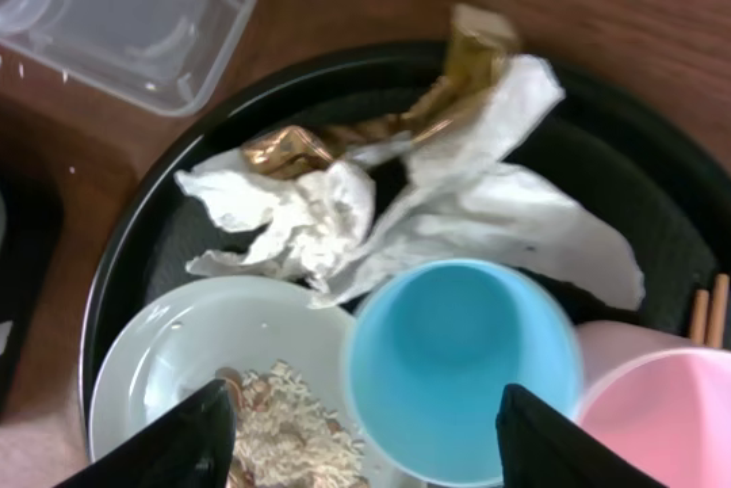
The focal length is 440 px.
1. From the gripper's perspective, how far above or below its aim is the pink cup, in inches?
down by 2.8 inches
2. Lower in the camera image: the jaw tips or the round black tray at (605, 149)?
the jaw tips
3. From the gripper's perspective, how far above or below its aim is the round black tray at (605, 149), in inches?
up by 1.0 inches
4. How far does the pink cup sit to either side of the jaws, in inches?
right by 5.6 inches
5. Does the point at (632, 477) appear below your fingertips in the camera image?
yes
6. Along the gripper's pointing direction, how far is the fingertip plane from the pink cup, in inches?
around 2.8 inches
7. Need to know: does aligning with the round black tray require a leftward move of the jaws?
no
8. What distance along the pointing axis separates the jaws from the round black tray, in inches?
around 5.3 inches
